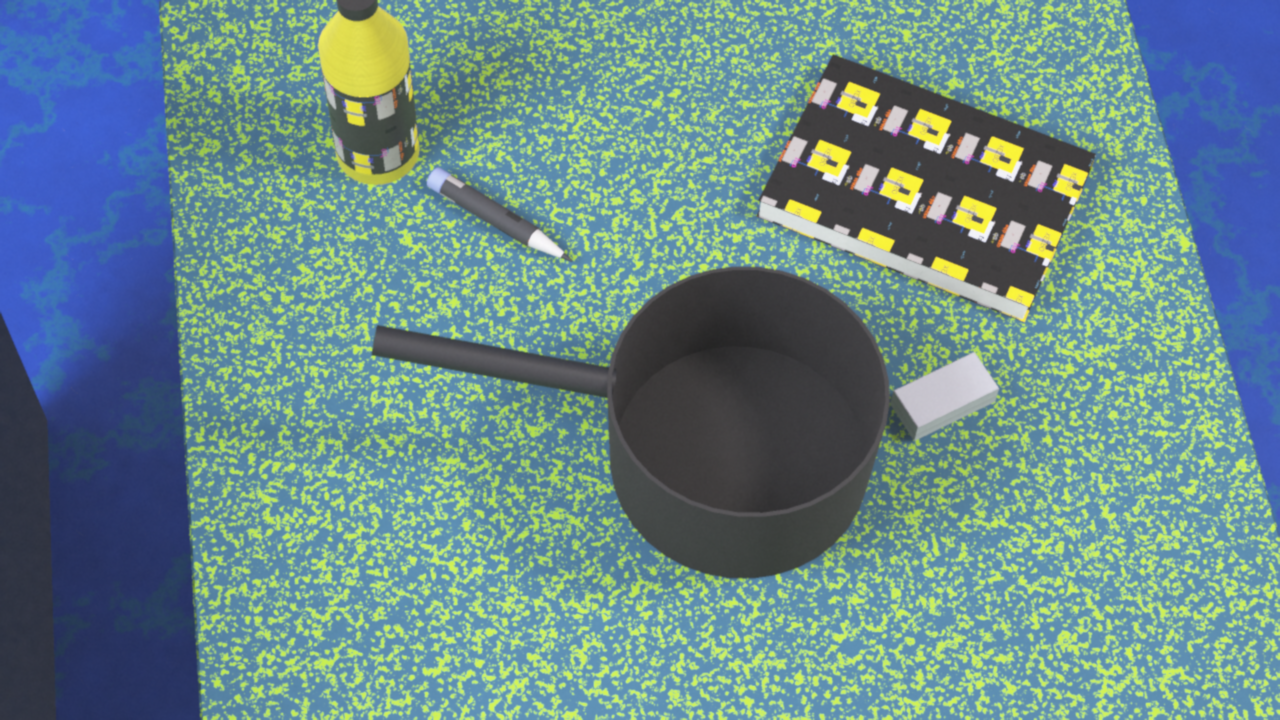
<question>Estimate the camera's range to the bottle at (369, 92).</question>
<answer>6.0 ft.</answer>
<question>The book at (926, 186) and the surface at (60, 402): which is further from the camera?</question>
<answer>The surface at (60, 402).</answer>
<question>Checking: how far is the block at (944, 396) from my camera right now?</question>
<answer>6.0 ft.</answer>
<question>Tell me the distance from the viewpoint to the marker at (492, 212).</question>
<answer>6.3 ft.</answer>
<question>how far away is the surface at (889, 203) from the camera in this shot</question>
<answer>6.3 ft.</answer>
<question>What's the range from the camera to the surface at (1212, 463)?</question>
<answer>6.0 ft.</answer>
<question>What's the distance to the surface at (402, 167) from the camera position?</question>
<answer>6.3 ft.</answer>
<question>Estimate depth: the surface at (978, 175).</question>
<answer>6.3 ft.</answer>
